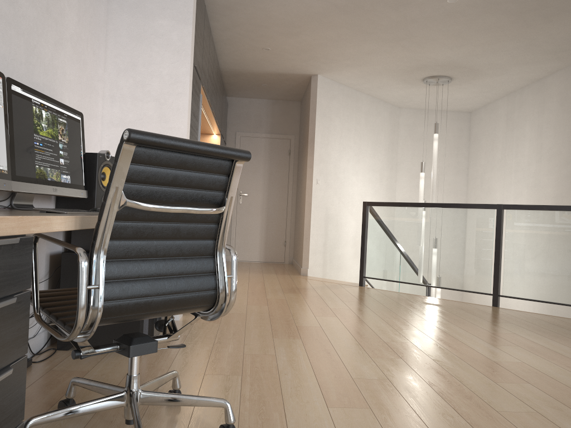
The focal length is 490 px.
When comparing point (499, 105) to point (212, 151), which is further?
point (499, 105)

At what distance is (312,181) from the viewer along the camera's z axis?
6605 millimetres

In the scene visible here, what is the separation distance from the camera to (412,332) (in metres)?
3.49

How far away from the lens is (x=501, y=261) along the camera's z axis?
15.8 ft

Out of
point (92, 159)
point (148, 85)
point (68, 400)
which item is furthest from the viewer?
point (148, 85)

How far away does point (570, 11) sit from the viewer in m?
4.35

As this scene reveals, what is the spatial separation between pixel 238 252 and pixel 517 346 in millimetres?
5405

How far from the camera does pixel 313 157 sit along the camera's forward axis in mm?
6615

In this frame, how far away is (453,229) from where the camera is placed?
5141 millimetres

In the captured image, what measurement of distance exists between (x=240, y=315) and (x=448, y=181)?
223 inches

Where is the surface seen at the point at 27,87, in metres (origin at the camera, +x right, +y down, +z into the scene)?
(-1.11, -0.54, 2.12)

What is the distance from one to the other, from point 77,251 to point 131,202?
0.64ft

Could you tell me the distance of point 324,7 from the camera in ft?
14.8

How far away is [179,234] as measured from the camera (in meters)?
1.60

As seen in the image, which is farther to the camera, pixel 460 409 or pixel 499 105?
pixel 499 105

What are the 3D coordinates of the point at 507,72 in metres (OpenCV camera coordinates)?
(2.74, -1.76, 6.12)

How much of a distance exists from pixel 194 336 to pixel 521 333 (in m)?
2.38

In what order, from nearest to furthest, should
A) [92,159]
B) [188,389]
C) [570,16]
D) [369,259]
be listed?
1. [188,389]
2. [92,159]
3. [570,16]
4. [369,259]

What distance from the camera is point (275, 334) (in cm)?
324

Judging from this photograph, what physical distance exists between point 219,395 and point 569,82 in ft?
18.4

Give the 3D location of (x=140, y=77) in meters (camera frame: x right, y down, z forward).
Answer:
(-1.03, -0.97, 3.52)

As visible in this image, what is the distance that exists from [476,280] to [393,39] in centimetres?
263
